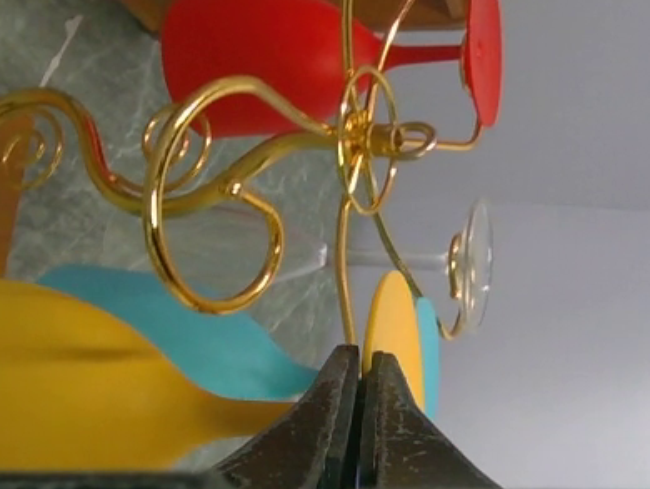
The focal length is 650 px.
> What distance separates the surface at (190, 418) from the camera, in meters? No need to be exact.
about 0.17 meters
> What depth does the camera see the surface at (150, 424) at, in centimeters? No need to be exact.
about 17 centimeters
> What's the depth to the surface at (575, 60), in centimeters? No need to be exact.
about 81 centimeters
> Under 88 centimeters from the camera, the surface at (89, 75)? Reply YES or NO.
YES
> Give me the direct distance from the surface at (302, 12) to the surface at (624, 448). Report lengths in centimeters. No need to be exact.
about 76 centimeters
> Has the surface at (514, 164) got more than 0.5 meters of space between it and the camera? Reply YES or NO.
YES
